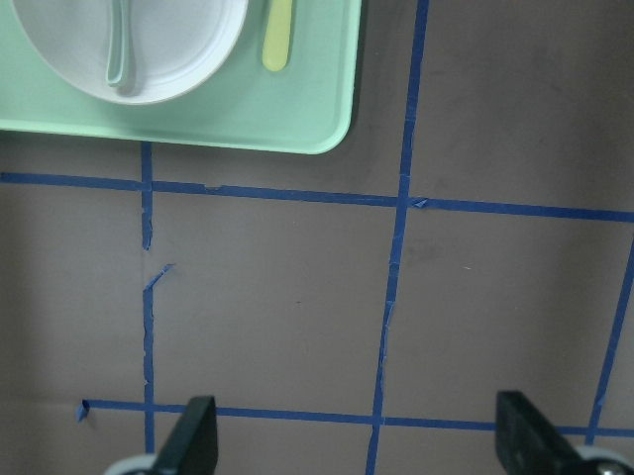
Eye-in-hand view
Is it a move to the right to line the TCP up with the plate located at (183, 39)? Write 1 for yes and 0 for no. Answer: 0
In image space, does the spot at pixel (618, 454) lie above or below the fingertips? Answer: In the photo, the spot at pixel (618, 454) is below the fingertips.
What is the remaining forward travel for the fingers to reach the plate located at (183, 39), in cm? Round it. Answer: The plate located at (183, 39): 26 centimeters.
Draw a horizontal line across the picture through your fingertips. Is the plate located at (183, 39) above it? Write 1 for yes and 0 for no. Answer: 1.
